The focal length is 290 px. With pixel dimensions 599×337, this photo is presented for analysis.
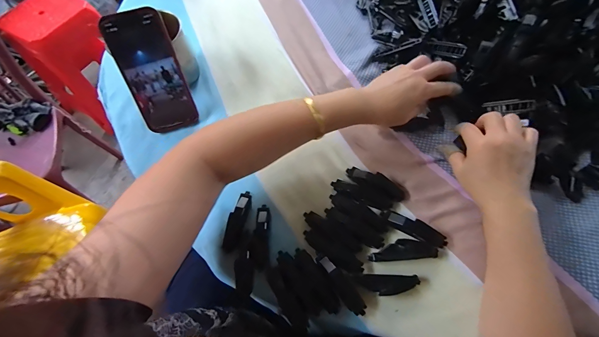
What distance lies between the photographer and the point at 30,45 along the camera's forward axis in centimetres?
119.3

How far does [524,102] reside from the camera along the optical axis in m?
0.388

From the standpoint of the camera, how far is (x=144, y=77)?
407 mm

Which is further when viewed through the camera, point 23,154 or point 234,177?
point 23,154

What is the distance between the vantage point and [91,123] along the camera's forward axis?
5.156ft

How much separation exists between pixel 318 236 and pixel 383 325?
0.395 feet

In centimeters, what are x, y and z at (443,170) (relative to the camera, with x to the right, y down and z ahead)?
(19.9, 0.3, 39.5)

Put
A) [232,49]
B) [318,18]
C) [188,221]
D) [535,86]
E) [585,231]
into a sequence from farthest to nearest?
[318,18] > [232,49] > [535,86] > [585,231] > [188,221]

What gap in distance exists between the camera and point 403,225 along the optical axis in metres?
0.351

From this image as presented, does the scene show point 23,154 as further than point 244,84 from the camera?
Yes

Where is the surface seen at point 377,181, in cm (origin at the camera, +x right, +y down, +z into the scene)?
(10.3, 1.8, 37.7)

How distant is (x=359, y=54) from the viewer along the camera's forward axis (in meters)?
0.502

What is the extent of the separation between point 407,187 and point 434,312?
151 mm

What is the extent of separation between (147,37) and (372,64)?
0.351 m

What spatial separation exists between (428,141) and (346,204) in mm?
164

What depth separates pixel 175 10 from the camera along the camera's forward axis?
0.589 meters

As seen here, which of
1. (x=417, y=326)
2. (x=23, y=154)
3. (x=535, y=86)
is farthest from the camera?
(x=23, y=154)

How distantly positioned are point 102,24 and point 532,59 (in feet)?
1.915

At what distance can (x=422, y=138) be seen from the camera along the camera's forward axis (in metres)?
0.426

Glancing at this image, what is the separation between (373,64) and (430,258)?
331mm

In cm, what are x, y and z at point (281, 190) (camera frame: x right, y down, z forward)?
(-2.4, 3.0, 38.8)

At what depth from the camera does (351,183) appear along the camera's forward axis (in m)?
0.385

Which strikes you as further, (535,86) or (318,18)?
(318,18)
